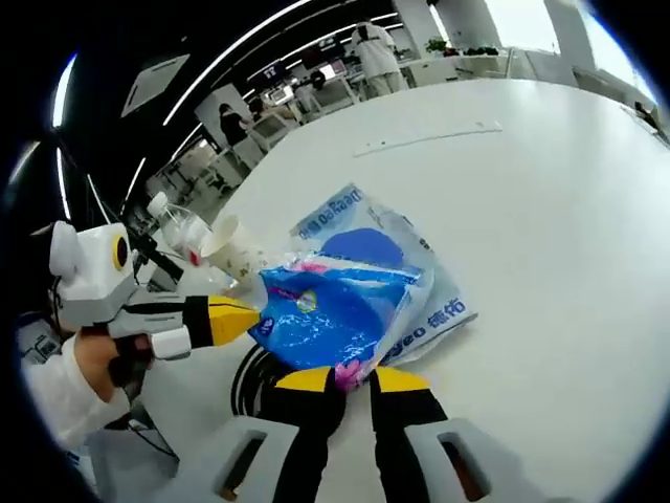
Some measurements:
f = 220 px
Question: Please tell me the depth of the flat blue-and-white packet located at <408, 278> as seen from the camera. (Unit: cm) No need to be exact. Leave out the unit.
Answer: 15

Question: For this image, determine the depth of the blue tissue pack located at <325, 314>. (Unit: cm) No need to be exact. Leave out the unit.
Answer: 16

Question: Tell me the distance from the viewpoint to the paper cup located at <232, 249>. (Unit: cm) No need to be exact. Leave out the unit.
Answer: 22

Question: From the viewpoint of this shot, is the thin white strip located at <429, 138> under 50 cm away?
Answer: Yes.

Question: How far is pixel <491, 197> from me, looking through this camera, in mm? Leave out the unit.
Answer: 200

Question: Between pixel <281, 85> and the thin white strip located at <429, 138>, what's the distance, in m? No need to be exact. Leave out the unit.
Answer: 3.54

